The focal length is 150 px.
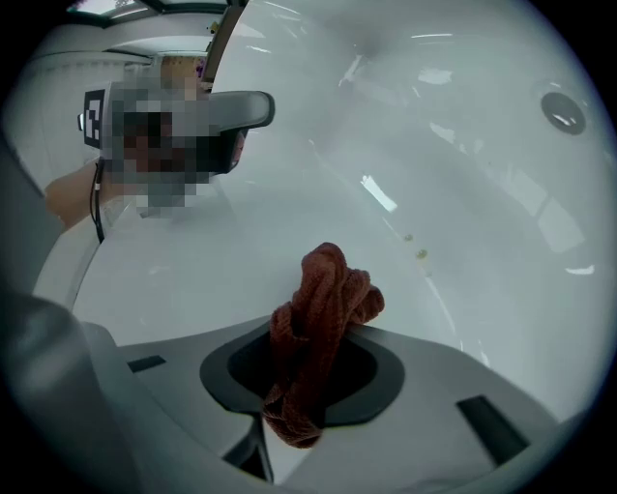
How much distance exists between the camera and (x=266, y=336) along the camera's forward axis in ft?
0.24

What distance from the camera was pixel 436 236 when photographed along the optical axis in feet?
0.60

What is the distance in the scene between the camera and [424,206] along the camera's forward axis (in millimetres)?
199

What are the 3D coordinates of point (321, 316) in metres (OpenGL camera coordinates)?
(0.007, -0.040, -0.079)

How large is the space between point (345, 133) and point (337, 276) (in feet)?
1.42

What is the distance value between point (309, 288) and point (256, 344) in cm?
4.4

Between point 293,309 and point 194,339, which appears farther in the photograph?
point 293,309

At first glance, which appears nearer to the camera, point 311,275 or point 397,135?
point 311,275

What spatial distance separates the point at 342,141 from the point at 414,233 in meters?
0.32

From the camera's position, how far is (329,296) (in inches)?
3.25

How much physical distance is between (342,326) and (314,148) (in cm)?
50.3

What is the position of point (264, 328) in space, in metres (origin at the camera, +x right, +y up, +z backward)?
(-0.026, -0.048, -0.079)

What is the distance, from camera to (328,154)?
0.40 metres

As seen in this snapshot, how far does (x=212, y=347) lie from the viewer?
5.3 cm

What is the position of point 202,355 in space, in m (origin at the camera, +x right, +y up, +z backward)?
(-0.045, -0.047, -0.046)

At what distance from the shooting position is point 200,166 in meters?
0.13

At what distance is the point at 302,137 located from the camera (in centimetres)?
41.7

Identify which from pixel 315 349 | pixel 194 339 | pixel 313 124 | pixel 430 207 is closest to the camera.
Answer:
pixel 194 339

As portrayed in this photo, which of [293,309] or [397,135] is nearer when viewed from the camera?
[293,309]

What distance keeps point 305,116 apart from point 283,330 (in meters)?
0.57

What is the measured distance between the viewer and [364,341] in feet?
0.21

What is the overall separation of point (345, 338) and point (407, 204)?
0.817 feet

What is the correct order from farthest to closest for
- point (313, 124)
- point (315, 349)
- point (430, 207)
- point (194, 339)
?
point (313, 124) > point (430, 207) > point (315, 349) > point (194, 339)
